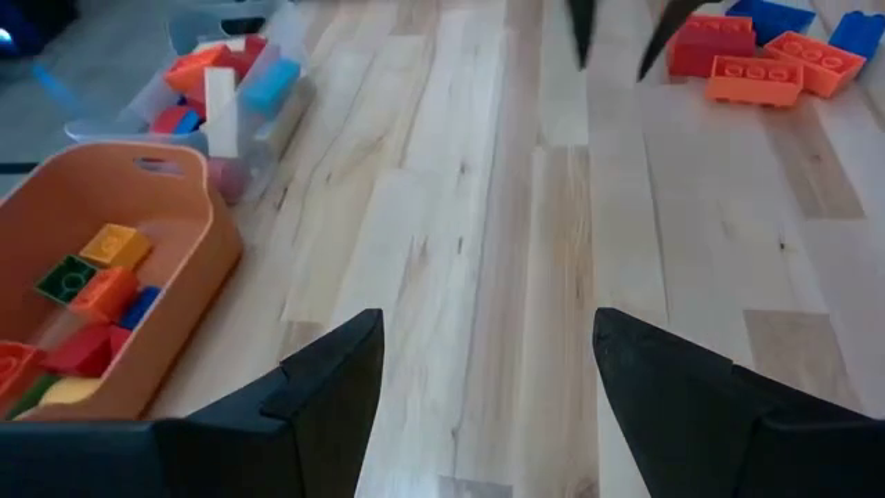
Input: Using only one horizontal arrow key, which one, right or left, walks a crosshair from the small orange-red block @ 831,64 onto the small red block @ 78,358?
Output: Left
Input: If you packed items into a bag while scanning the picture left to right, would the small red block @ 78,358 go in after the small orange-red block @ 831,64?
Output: No
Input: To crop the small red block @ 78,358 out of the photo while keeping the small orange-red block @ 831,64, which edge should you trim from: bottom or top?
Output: Bottom
